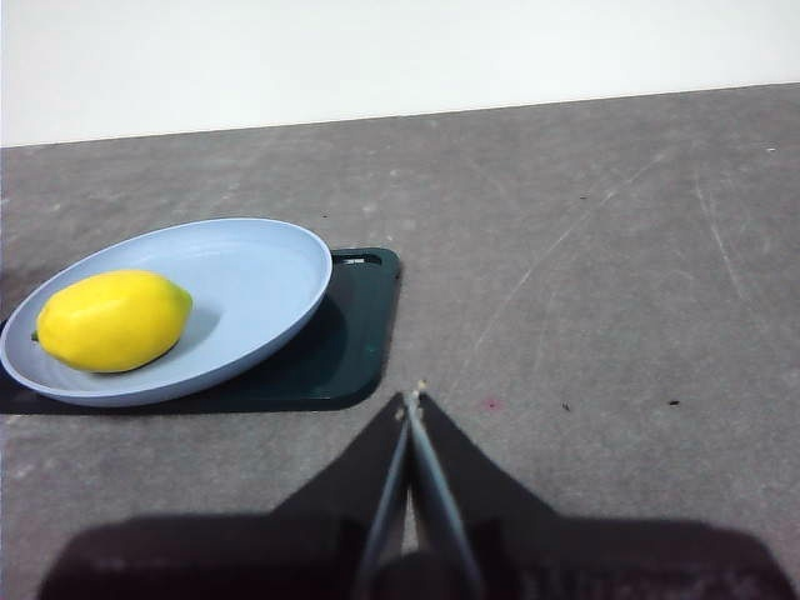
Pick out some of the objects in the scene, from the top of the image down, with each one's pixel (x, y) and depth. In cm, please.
1. light blue plate: [254, 284]; 39.7 cm
2. yellow lemon: [116, 320]; 30.5 cm
3. black tray: [335, 361]; 32.7 cm

